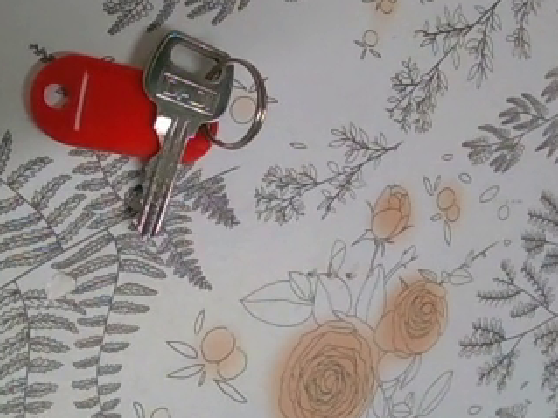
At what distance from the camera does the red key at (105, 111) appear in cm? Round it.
17
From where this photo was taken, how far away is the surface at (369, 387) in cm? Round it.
23
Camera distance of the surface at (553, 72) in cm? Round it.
27
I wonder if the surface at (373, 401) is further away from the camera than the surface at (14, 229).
yes
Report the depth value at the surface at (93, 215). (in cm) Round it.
17
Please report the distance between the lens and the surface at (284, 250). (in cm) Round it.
20
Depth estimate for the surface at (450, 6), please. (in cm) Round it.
23
